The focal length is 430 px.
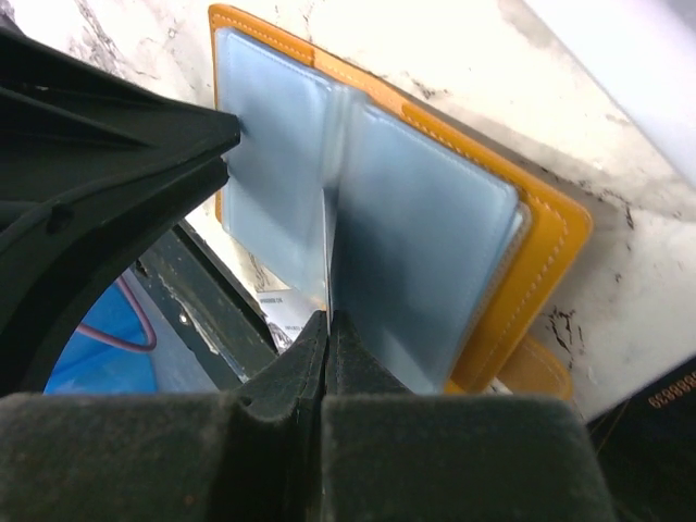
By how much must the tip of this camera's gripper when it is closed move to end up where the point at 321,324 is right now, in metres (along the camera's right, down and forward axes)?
(-0.002, -0.002, -0.025)

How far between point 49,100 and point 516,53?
140 mm

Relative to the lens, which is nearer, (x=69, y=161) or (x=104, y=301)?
(x=69, y=161)

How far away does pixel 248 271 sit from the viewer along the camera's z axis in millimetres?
242

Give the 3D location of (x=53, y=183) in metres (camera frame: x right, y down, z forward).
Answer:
(-0.084, -0.023, 0.120)

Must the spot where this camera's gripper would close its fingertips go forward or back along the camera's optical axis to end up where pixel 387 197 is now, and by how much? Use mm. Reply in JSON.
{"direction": "back", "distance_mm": 20}

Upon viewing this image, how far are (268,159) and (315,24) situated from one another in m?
0.051

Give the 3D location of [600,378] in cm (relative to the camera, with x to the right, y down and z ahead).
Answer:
(6.7, 3.1, 11.3)

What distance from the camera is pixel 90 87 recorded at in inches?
5.59

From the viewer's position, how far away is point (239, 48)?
0.502ft

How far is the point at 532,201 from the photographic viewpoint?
0.327 ft

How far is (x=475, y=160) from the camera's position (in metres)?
0.106

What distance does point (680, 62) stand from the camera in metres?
0.046

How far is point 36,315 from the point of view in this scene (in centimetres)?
13.1

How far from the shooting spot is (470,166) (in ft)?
0.345

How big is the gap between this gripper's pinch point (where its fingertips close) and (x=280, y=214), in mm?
52

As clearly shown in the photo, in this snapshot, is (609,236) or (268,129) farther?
(268,129)

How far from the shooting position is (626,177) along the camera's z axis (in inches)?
3.57

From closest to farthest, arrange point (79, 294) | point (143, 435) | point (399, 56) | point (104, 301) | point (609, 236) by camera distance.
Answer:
point (143, 435), point (609, 236), point (399, 56), point (79, 294), point (104, 301)

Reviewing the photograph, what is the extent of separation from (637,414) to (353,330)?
77mm

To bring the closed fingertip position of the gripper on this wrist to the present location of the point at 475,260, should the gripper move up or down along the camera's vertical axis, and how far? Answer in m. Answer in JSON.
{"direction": "up", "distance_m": 0.020}

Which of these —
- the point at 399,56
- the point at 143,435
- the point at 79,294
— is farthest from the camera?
the point at 79,294

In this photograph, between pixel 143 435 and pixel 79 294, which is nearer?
pixel 143 435

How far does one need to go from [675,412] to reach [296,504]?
9.5cm

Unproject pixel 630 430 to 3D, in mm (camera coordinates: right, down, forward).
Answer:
(74, 44, 112)

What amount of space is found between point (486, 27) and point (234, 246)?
0.587 ft

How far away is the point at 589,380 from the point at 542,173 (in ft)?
0.190
